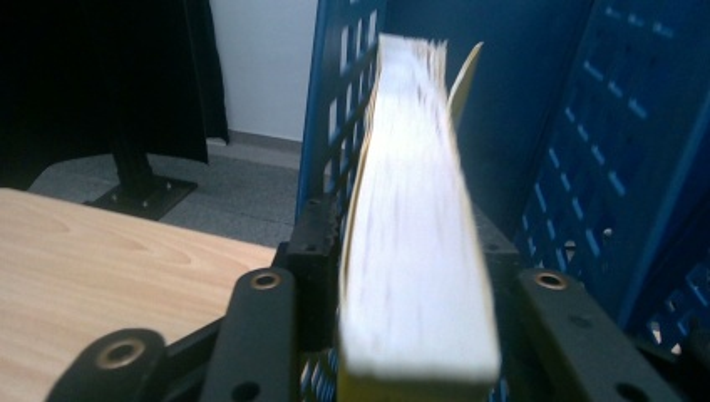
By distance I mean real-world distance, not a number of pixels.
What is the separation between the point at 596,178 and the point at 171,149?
1492mm

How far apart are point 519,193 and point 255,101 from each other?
172.5 cm

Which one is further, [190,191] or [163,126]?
[190,191]

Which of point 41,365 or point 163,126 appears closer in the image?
point 41,365

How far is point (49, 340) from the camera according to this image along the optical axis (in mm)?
273

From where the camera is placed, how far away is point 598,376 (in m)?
0.050

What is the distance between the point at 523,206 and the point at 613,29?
0.288ft

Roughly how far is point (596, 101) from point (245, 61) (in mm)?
1736

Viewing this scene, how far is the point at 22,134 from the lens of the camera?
116.0 centimetres

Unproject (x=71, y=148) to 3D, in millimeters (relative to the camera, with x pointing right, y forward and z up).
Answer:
(-1037, 1322, 191)

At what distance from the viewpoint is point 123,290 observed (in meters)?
0.315

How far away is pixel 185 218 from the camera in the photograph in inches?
54.86

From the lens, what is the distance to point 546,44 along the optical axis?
6.04 inches

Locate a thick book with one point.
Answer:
[414,252]

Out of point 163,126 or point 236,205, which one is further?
point 236,205

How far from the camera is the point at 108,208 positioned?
1.399m

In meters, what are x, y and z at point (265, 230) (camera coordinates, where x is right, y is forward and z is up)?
(-0.330, 1.352, -0.111)

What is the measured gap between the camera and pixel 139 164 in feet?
4.637
